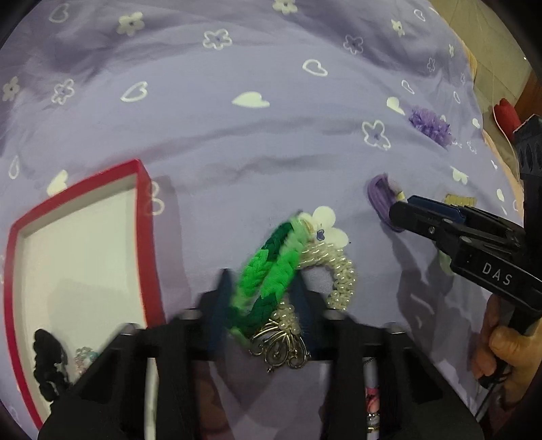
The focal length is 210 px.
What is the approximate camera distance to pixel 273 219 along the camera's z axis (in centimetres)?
14.7

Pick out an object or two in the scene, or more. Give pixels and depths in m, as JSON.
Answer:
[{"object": "red box", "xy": [148, 244], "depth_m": 0.126}, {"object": "silver ornament", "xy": [281, 347], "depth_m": 0.110}]

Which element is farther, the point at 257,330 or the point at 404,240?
the point at 404,240

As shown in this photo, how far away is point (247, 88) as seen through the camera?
19.8cm

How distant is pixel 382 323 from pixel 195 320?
12.5cm

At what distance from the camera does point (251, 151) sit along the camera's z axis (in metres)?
0.167

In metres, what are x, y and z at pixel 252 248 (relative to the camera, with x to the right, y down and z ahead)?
(-0.006, 0.017, 0.138)

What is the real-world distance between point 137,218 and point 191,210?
4.3cm

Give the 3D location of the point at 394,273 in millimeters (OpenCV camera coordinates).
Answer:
(103, 39, 135)

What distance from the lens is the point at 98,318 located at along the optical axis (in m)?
0.107

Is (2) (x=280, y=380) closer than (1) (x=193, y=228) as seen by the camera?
Yes

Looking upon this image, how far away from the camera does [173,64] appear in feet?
0.646

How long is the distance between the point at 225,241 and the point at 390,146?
203mm

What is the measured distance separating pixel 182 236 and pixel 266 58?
0.258 metres

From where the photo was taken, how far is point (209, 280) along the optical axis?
0.422 ft

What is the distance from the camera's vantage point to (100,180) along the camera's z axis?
133 mm

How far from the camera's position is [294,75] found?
220mm
